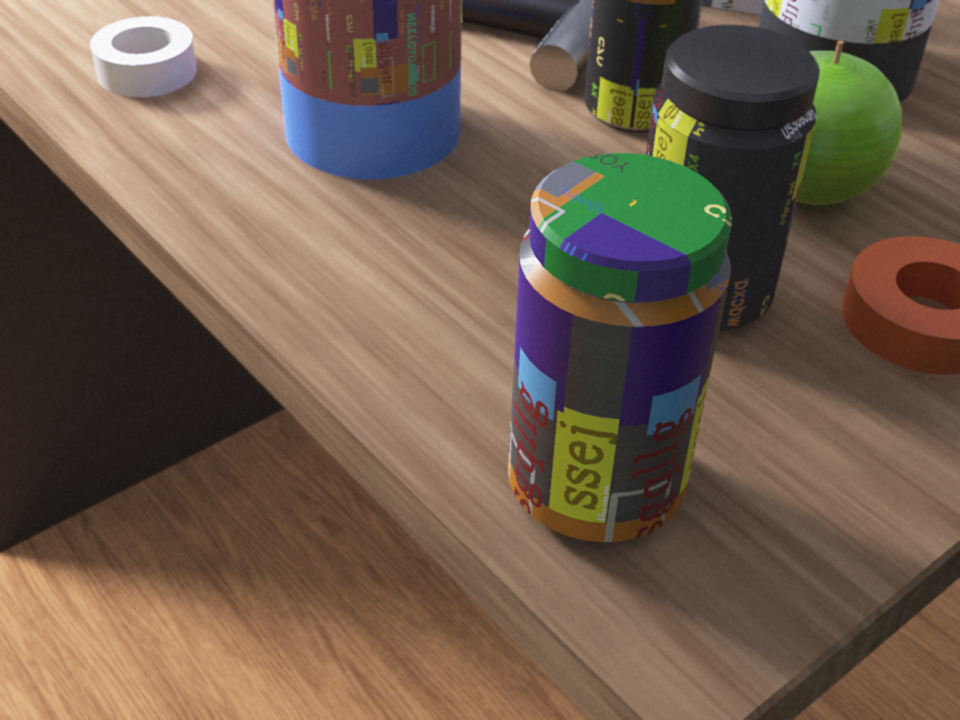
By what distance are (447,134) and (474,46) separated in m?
0.11

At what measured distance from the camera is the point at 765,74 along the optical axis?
17.25 inches

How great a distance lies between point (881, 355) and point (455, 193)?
20.8cm

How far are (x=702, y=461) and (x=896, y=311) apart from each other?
0.356 feet

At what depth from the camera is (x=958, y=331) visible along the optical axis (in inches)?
18.83

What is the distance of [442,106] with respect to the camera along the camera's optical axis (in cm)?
57.6

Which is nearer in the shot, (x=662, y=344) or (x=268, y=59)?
(x=662, y=344)

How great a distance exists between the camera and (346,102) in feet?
1.82

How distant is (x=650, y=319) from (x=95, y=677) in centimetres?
120.6

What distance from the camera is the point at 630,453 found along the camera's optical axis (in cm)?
38.4

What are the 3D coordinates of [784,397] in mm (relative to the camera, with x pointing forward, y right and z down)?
(476, 119, 15)

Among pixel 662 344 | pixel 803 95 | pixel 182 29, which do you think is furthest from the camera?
pixel 182 29

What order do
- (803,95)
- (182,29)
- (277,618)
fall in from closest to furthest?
(803,95)
(182,29)
(277,618)

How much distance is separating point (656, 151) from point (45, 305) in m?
1.05

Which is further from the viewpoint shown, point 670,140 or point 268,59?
point 268,59

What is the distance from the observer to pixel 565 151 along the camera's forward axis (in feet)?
1.98

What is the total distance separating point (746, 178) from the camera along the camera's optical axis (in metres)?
0.45

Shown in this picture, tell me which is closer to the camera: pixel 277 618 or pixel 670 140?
pixel 670 140

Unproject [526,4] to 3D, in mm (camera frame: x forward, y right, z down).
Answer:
(674, 26, -197)

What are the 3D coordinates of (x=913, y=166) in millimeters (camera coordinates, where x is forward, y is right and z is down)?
(601, 215, -96)

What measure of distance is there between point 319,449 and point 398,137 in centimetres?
112.6

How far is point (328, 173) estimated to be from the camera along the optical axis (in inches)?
23.04

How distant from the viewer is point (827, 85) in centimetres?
53.0
